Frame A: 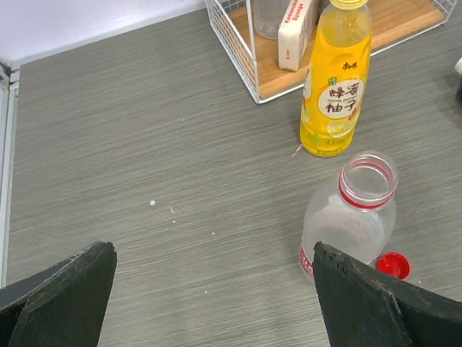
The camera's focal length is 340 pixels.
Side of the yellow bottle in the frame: right.
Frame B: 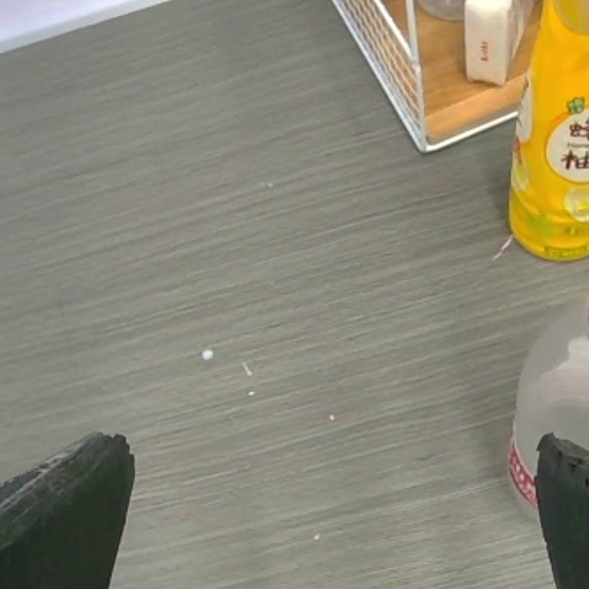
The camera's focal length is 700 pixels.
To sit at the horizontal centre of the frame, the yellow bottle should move left.
